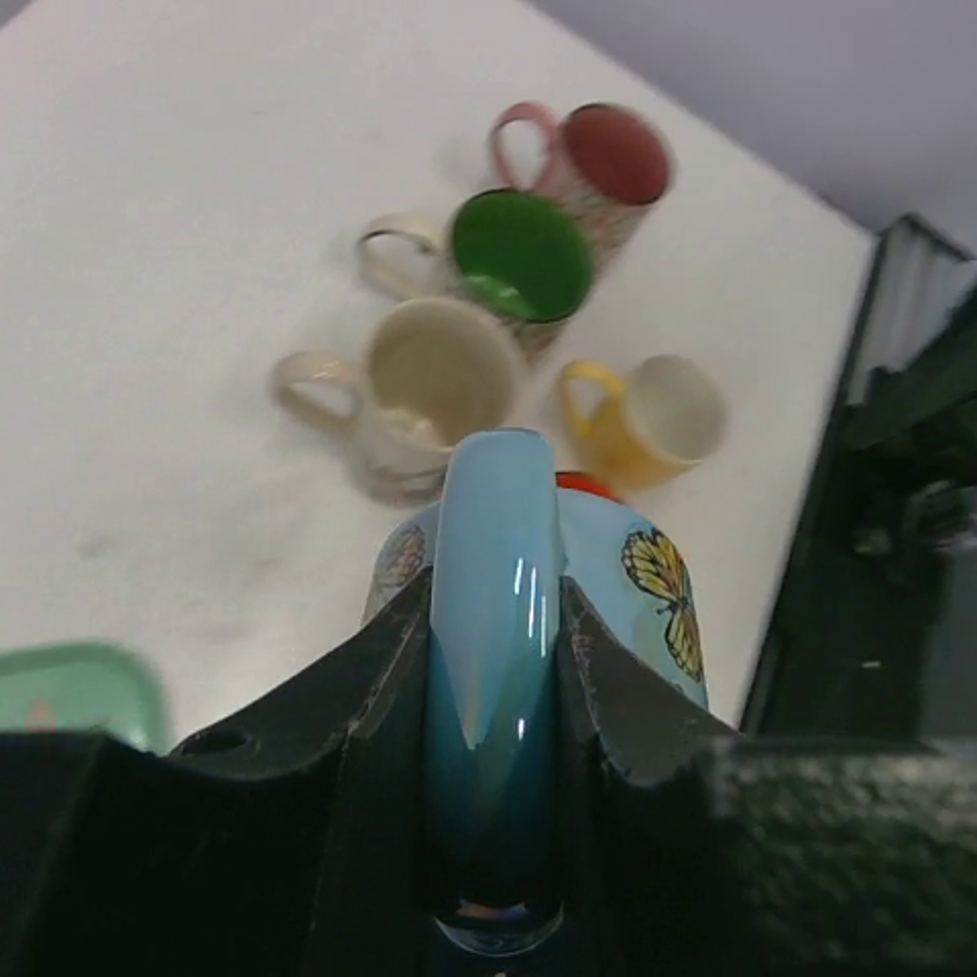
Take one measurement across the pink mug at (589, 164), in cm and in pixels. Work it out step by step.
Actual size ≈ 11.5 cm
Edge pixels: (523, 103), (644, 215)
Size in pixels = √((644 − 523)² + (215 − 103)²) = 165 px
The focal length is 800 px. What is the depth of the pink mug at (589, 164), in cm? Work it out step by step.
Depth = focal length × actual size ÷ size in pixels = 800 × 11.5 ÷ 165 = 55.8 cm
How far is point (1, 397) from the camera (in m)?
0.481
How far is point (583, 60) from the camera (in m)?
0.744
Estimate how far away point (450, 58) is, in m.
0.689
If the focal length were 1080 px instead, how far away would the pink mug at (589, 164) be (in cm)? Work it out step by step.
Depth = focal length × actual size ÷ size in pixels = 1080 × 11.5 ÷ 165 = 75.3 cm
